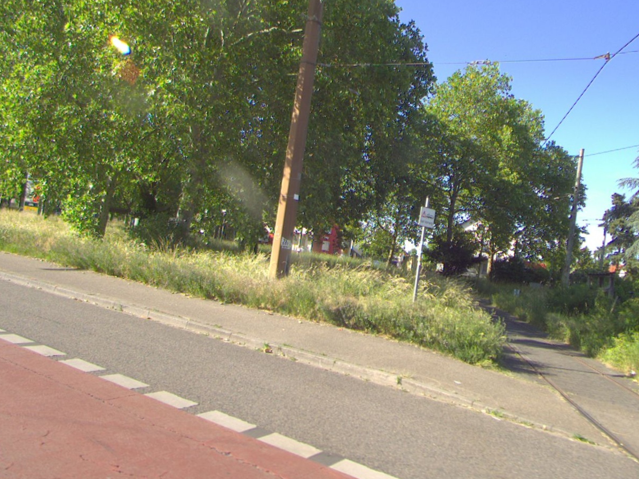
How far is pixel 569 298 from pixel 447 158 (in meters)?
29.5

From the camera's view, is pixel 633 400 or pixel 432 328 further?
pixel 432 328

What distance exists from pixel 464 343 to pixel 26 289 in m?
8.95

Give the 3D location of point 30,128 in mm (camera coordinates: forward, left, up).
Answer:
(17559, 9043, 3351)

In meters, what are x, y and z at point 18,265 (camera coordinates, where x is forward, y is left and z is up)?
(14.70, 7.95, -0.67)

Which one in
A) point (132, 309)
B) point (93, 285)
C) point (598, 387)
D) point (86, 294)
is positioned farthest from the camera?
point (93, 285)

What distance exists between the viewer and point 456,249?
43.2 m

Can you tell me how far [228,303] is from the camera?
11560 millimetres

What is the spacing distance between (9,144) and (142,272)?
8.04m

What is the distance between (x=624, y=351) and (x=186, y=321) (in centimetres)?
862

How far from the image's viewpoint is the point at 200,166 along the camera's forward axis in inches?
624

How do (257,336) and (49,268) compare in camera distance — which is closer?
(257,336)

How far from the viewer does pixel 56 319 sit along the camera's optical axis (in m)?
8.36

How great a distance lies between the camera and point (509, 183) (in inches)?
1462

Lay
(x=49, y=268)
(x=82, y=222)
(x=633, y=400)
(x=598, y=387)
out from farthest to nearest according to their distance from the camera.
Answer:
(x=82, y=222) → (x=49, y=268) → (x=598, y=387) → (x=633, y=400)

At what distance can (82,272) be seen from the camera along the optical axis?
574 inches

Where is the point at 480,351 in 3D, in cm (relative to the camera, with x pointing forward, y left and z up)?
(856, -270, -181)

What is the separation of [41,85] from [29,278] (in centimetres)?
1006

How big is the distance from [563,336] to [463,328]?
24.3 ft

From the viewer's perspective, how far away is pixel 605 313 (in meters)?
14.6

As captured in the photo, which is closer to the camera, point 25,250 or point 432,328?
point 432,328

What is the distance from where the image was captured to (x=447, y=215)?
53.3 m

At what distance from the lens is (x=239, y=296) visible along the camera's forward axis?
11679mm
